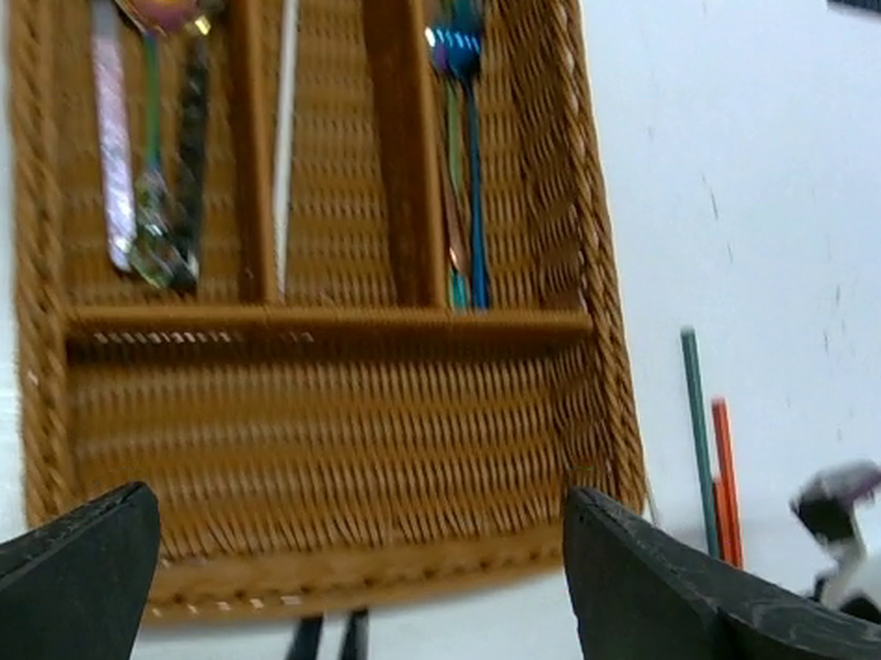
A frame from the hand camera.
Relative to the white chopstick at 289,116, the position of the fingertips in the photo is lower.
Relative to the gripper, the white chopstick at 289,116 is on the left.
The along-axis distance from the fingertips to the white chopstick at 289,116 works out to 0.296 m.
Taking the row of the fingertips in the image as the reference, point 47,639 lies below it.
